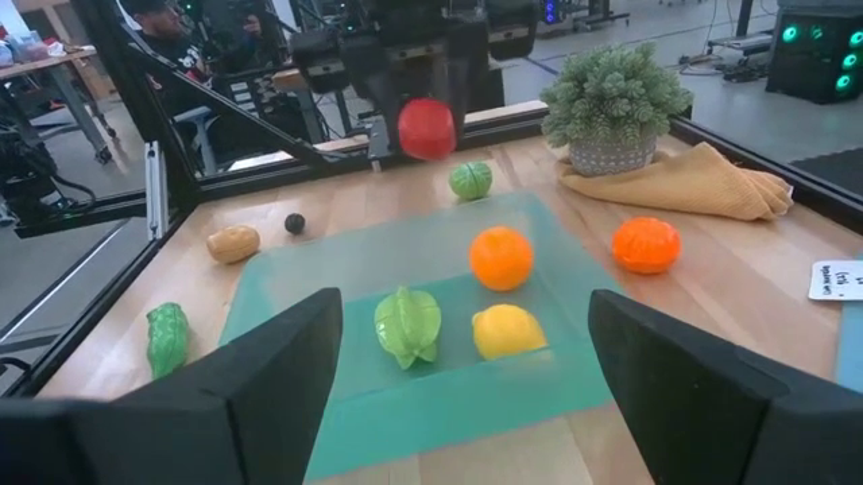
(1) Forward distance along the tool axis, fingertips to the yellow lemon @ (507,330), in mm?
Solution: 158 millimetres
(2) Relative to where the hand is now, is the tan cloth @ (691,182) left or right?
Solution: Right
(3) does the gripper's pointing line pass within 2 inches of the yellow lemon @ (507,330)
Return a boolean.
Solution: False
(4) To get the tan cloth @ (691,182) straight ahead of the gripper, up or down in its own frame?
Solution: Down
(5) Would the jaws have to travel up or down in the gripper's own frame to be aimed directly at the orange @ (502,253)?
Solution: Down
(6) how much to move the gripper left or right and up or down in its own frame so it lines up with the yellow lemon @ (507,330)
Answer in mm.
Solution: Right: 41 millimetres, down: 105 millimetres
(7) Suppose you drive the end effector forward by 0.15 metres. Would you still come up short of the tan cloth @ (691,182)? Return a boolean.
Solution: True
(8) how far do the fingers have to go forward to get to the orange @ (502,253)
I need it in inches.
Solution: 9.2 inches
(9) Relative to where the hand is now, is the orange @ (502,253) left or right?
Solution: Right
